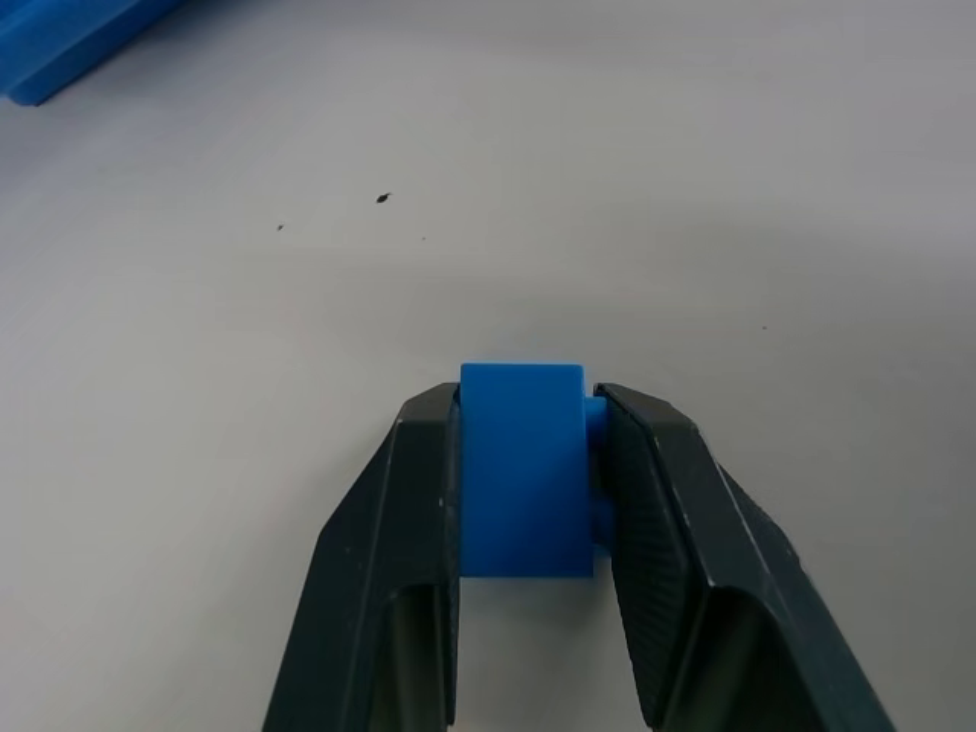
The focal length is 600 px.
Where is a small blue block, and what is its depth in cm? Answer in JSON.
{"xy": [523, 467], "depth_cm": 8.5}
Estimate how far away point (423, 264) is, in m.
0.12
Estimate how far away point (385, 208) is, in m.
0.12
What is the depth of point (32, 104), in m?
0.14
